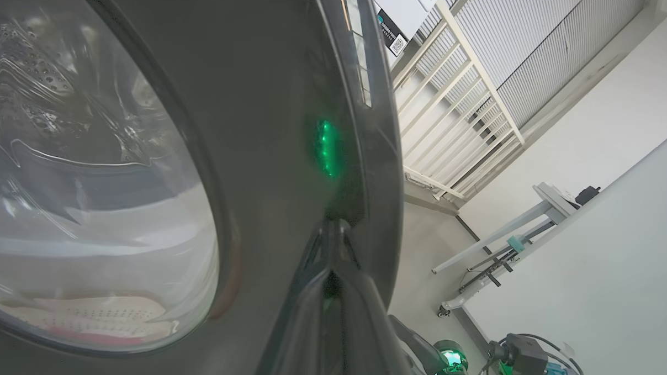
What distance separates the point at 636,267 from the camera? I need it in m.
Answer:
0.990 m, roughly.
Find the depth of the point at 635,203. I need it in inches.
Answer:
Depth: 41.3 in.
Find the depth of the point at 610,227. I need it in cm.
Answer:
108.7 cm from the camera.
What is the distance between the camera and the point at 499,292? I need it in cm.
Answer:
I'd say 131.3 cm.
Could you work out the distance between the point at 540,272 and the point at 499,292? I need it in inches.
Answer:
Around 8.6 in.
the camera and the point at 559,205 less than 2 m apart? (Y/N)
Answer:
Y
